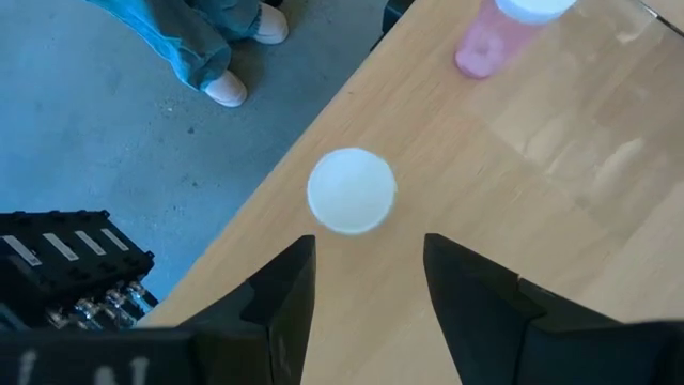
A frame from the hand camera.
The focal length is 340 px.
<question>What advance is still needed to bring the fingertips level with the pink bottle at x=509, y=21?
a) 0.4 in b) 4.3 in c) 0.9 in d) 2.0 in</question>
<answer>c) 0.9 in</answer>
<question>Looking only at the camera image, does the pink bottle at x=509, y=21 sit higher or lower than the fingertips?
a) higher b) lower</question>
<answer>a) higher</answer>
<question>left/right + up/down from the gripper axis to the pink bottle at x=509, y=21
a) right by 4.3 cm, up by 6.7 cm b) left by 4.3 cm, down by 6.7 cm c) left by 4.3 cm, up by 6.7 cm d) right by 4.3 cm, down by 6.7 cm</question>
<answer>a) right by 4.3 cm, up by 6.7 cm</answer>
